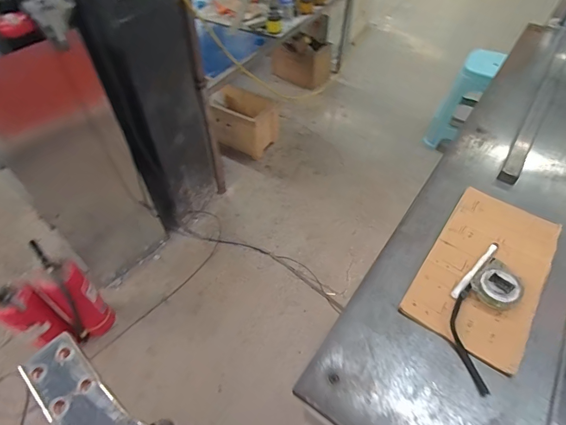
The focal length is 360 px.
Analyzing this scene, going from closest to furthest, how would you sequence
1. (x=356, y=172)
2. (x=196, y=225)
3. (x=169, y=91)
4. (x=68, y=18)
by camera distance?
(x=68, y=18), (x=169, y=91), (x=196, y=225), (x=356, y=172)

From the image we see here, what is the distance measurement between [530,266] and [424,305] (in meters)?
0.20

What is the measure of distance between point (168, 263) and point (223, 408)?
665 mm

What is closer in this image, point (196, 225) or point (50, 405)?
point (50, 405)

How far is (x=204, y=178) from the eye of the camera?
176.8cm

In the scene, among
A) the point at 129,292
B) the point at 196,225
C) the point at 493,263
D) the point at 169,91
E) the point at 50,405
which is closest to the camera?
the point at 50,405

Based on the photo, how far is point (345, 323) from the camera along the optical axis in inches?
21.55

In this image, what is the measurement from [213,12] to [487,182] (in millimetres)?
1897

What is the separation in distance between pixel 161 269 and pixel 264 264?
0.46 meters

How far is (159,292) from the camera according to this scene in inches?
61.64

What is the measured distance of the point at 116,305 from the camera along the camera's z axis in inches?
59.23

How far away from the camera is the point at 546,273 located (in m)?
0.60

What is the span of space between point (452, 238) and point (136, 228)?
4.626ft

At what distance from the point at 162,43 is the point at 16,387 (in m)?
1.34

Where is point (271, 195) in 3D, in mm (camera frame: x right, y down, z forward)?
(-62, -90, 1947)

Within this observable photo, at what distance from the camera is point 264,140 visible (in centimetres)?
216.1

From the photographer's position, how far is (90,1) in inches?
40.72

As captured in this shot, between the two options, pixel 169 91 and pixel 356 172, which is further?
pixel 356 172

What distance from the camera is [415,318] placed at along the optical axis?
55.4 centimetres

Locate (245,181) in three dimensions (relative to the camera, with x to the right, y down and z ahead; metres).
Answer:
(-0.205, -0.168, 1.959)

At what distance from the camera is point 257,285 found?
160.7 cm

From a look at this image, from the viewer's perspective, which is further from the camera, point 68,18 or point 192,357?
point 192,357

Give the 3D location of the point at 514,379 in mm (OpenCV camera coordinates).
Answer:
(317, 229, 505)
